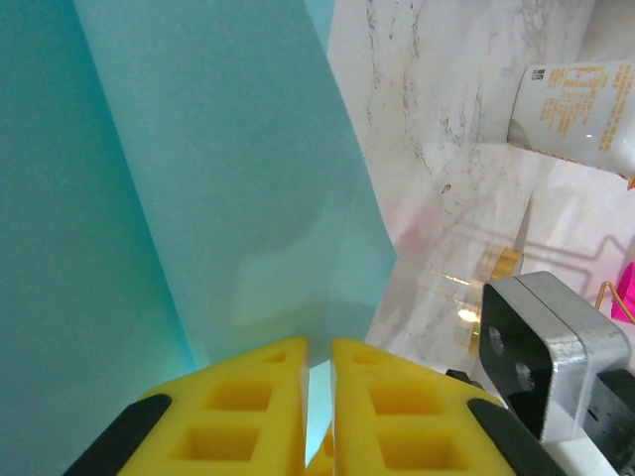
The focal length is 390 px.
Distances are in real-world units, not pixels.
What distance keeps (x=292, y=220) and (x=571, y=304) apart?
0.099m

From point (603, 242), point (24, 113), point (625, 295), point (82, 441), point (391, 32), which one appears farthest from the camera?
point (603, 242)

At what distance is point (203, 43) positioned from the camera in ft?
0.211

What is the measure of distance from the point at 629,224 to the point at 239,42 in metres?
0.660

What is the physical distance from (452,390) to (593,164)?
0.302 meters

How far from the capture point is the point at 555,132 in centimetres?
29.5

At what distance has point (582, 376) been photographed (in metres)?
0.111

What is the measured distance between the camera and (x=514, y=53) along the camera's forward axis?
266mm

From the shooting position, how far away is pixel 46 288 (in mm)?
64

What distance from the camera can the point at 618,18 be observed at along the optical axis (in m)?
0.570

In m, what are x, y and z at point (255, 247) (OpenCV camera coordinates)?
(-0.012, 0.002, 0.080)

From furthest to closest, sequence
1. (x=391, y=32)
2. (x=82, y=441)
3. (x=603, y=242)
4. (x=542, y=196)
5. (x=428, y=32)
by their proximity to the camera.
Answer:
(x=542, y=196) > (x=603, y=242) > (x=428, y=32) > (x=391, y=32) > (x=82, y=441)

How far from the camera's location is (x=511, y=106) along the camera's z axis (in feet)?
1.000

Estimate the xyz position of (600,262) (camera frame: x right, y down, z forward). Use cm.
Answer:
(41.4, 3.8, 55.9)

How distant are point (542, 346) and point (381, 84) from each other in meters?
0.098

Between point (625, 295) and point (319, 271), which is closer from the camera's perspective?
point (319, 271)

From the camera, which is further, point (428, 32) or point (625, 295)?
point (625, 295)

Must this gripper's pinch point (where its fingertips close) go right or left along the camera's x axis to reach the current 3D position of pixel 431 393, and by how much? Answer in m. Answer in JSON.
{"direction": "right", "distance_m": 0.019}

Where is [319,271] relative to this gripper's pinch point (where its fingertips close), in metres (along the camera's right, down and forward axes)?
(0.000, -0.022, -0.006)

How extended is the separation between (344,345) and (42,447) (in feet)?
0.198

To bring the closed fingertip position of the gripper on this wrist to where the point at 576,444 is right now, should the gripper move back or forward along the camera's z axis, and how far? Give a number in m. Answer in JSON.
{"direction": "forward", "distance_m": 0.022}

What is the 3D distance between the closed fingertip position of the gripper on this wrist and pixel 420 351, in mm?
215

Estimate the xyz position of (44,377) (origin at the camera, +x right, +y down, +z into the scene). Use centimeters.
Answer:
(-4.8, 2.5, 6.8)

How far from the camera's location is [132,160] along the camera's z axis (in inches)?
2.61

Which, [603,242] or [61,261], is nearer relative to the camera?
[61,261]

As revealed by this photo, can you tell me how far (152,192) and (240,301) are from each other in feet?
0.093

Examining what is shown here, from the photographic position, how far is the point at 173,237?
0.073 m
